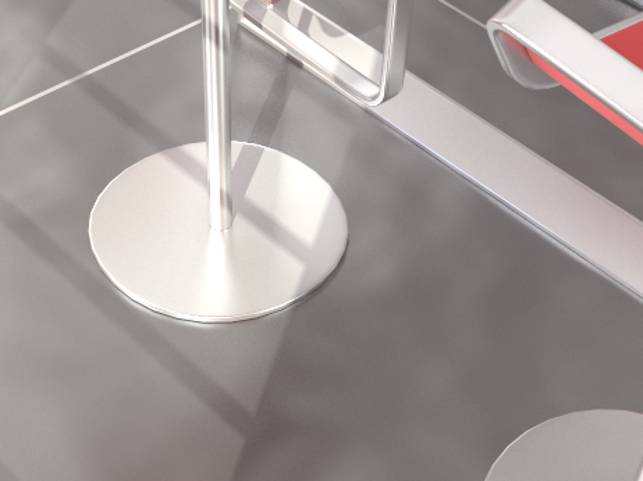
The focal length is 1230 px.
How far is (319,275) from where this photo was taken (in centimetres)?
198

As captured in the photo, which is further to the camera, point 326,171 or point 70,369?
point 326,171

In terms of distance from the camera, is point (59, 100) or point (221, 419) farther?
point (59, 100)

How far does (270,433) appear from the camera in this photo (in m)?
1.77

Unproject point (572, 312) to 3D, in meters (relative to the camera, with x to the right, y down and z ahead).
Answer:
(0.40, 0.12, 1.96)

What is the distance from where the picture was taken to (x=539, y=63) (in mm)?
1146

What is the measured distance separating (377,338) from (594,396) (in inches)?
13.5

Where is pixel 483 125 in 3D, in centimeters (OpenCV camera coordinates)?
(29, -21, 221)

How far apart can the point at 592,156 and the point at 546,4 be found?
123cm

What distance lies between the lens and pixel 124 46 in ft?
7.91

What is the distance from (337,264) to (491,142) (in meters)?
0.40

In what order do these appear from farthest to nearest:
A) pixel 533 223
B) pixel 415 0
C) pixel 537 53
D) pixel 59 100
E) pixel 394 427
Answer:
pixel 415 0 > pixel 59 100 > pixel 533 223 > pixel 394 427 > pixel 537 53

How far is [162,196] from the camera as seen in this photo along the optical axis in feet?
6.87

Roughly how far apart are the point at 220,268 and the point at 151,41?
0.64 m

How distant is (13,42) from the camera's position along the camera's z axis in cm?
240

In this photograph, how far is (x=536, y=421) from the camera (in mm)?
1798

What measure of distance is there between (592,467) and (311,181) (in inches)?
28.2

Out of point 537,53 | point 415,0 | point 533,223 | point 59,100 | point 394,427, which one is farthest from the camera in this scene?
point 415,0

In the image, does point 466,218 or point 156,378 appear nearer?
point 156,378

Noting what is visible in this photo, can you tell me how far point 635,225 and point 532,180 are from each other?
7.9 inches

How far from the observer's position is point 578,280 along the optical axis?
2.01m

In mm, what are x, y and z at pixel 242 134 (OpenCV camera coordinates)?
(-140, -191, 2240)

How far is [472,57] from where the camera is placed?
8.01ft
